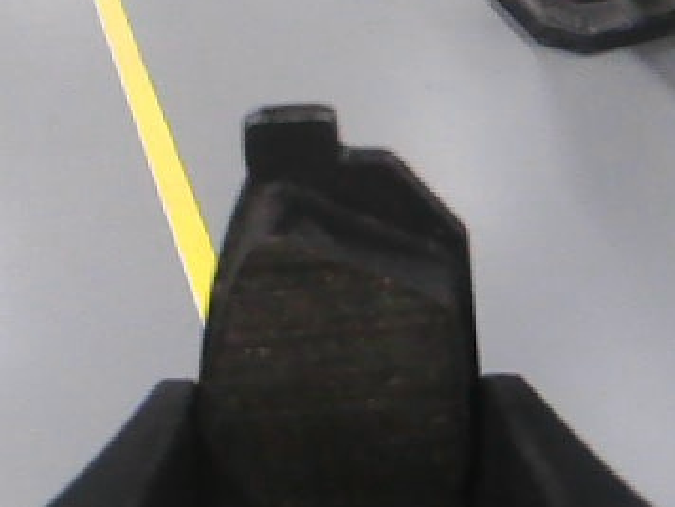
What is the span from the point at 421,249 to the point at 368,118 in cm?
170.8

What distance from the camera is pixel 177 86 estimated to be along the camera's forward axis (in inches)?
73.61

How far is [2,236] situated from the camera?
1.569 metres

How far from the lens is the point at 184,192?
164.7cm

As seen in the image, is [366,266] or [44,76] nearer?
[366,266]

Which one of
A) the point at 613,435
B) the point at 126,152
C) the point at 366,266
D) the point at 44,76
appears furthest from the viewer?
the point at 44,76

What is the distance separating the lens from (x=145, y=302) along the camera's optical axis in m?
1.467

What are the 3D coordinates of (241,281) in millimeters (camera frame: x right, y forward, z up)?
(-12, 118, -4)

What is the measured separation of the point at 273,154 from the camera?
12.5 cm

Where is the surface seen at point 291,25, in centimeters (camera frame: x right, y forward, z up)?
(-10.3, 203.6, 50.1)

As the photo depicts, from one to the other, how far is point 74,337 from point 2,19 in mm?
944

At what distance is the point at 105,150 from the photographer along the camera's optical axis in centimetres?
172.5

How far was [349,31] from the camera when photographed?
6.630 ft

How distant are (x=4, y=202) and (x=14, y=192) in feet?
0.085

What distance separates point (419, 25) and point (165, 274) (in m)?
0.884

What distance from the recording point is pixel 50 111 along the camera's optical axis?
1807mm

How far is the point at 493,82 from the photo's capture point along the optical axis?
1897mm

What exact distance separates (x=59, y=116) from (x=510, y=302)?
36.72 inches

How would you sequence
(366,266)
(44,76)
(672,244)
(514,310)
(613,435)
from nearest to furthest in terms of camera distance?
(366,266)
(613,435)
(514,310)
(672,244)
(44,76)

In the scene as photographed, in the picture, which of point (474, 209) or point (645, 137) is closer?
point (474, 209)

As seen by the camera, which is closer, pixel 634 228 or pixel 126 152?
pixel 634 228

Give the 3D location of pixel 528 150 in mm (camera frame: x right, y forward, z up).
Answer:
(357, 1746, 192)

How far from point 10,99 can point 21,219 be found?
35.2cm
